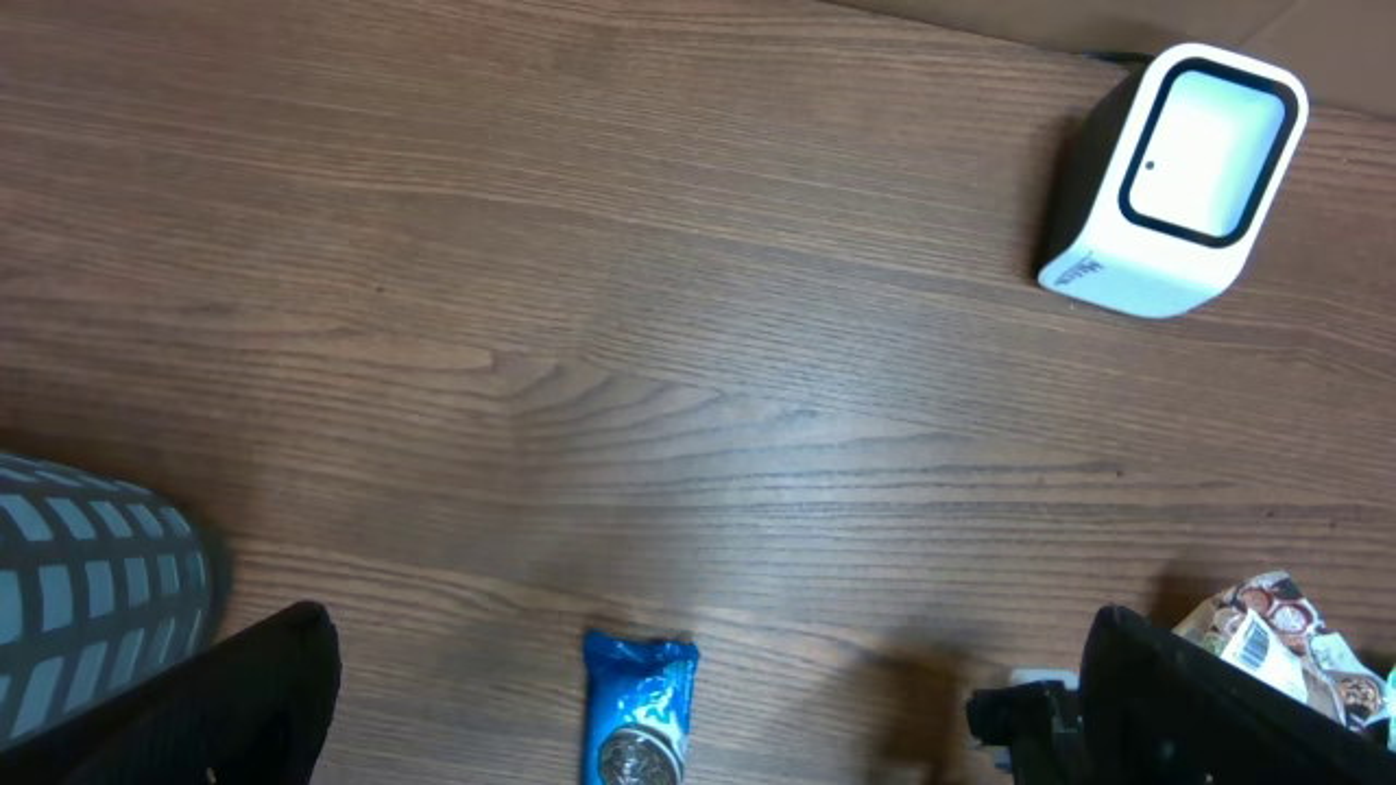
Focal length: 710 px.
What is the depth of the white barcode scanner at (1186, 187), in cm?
36.2
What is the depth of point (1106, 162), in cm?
37.1
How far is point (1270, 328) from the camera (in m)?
0.437
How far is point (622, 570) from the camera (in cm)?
39.2
